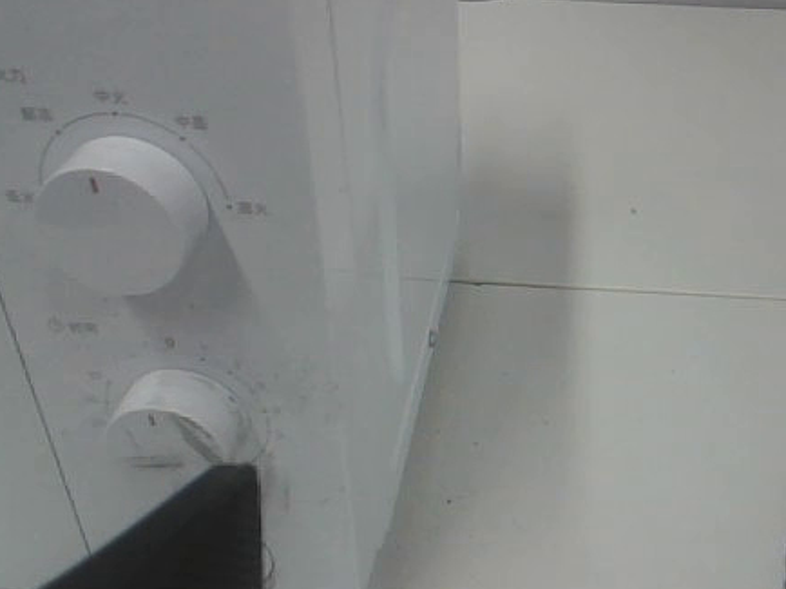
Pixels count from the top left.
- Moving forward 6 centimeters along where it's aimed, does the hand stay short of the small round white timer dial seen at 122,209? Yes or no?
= yes
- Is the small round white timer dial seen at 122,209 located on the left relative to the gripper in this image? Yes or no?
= yes
